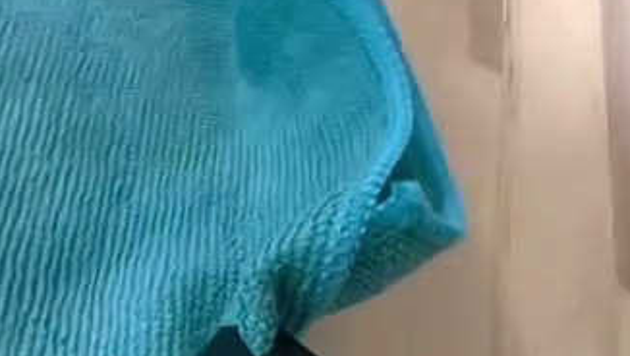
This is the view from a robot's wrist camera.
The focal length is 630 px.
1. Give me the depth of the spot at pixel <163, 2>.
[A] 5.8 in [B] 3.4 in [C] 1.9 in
A
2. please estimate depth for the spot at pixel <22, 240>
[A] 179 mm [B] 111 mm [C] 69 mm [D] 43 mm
B
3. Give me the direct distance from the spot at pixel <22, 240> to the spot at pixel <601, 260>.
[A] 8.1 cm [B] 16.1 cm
B
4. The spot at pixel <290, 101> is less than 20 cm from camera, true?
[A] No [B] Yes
B
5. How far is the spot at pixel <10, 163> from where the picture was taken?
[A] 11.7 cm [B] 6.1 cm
A
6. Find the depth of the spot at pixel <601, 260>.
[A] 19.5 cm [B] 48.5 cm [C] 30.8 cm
A
